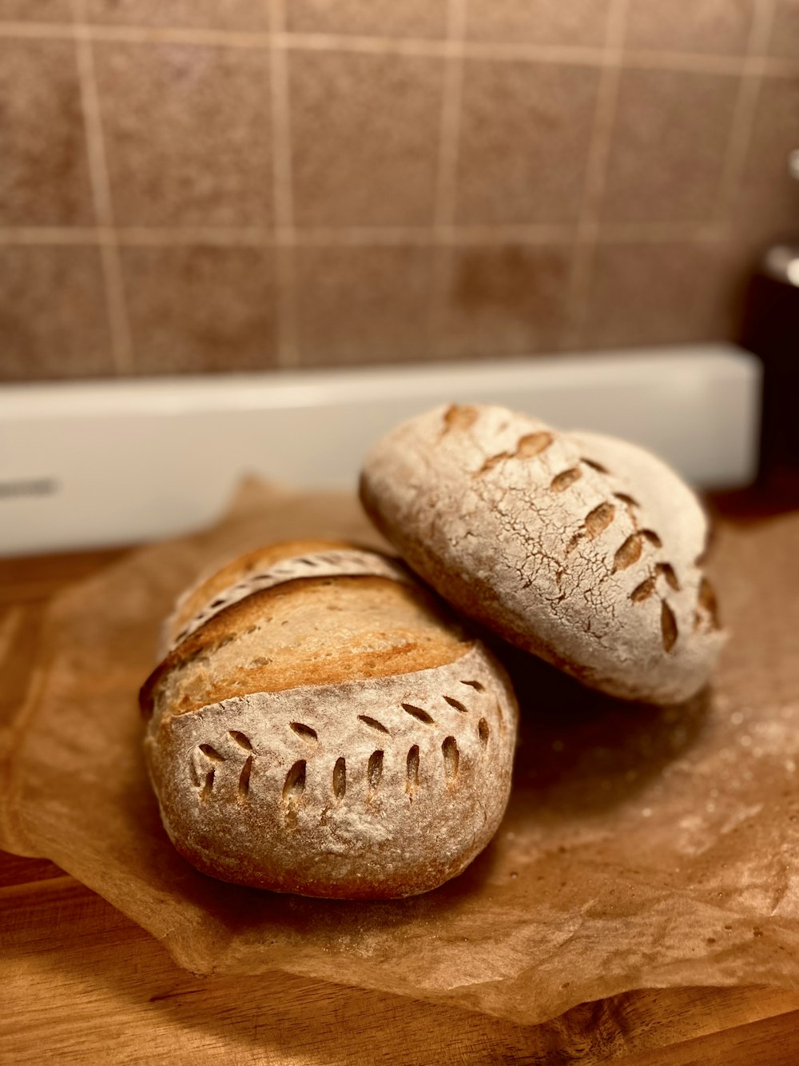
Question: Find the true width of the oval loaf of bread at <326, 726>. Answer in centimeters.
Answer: About 15.5 centimetres across.

